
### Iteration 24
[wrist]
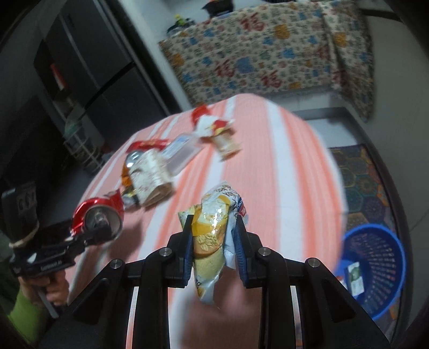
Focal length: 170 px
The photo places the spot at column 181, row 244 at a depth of three inches.

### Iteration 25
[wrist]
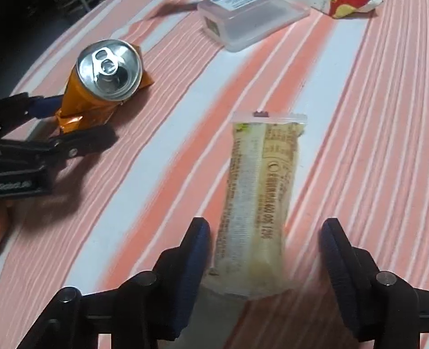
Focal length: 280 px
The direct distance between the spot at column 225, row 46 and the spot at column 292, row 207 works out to six inches.
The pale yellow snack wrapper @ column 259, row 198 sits five inches from the camera.
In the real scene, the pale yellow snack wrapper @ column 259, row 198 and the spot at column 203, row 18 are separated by seven inches, point to point.
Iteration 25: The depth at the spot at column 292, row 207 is five inches.
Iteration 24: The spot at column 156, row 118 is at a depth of forty-one inches.
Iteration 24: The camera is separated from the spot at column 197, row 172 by eleven inches.
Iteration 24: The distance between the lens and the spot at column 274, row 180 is eight inches.
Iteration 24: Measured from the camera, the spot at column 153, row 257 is three inches away.
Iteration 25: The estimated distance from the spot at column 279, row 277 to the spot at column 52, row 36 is eighty-five inches.
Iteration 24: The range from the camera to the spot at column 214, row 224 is four inches.
